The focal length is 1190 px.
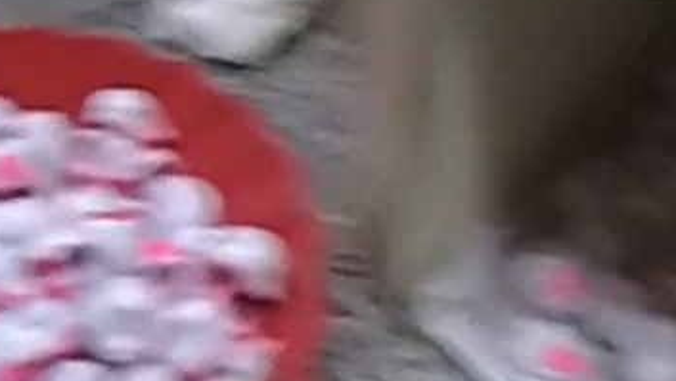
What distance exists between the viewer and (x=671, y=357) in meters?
0.383

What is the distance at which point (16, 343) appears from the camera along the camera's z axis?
1.158 feet

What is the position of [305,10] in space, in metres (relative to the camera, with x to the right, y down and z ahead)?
(-0.015, -0.081, 0.529)

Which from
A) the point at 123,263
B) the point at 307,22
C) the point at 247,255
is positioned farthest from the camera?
the point at 307,22

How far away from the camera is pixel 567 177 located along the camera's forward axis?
1.435 ft

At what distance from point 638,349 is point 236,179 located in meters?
0.154

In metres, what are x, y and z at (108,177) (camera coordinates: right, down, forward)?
(-0.086, -0.005, 0.442)

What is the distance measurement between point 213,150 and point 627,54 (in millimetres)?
165

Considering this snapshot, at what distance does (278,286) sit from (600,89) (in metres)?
0.149

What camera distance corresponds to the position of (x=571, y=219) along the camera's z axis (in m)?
0.426

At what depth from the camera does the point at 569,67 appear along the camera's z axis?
46.3cm

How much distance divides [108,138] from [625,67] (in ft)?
0.658

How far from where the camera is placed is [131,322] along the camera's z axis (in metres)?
0.361

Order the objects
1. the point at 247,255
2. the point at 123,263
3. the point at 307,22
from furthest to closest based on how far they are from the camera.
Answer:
the point at 307,22 > the point at 247,255 > the point at 123,263

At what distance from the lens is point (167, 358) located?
368mm

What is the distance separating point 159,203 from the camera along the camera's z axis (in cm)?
44.4

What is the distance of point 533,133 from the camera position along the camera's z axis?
0.448 m

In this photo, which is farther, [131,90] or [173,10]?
[173,10]

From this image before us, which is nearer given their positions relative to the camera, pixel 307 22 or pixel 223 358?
pixel 223 358

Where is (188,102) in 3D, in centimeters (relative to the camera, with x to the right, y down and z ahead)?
(-5.8, -3.4, 46.1)

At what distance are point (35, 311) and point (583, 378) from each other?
0.173 meters

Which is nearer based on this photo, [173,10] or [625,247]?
[625,247]

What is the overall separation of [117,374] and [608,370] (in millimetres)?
153
